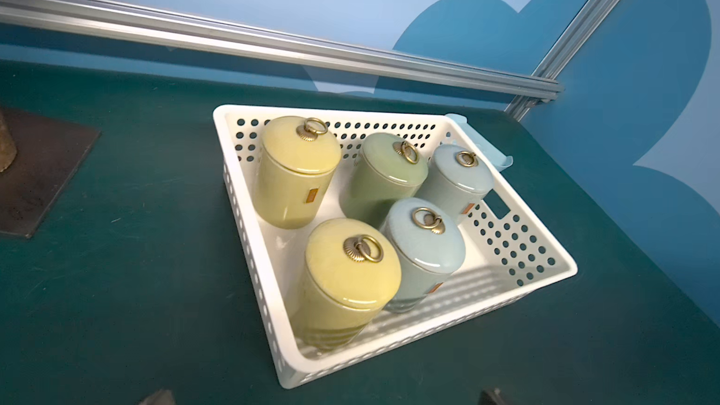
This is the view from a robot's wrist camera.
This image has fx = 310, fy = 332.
The yellow canister at 301,150 has a width of 70 millimeters.
In this photo, of the pale blue tea canister at 419,230 and the white basket, the one closer to the camera is the pale blue tea canister.
The segment joining the green canister at 391,166 and the yellow canister at 301,150 has a length of 96 millimeters.
The direct distance between the white basket at 488,284 and the pale blue tea canister at 419,230 works out to 180 millimeters.
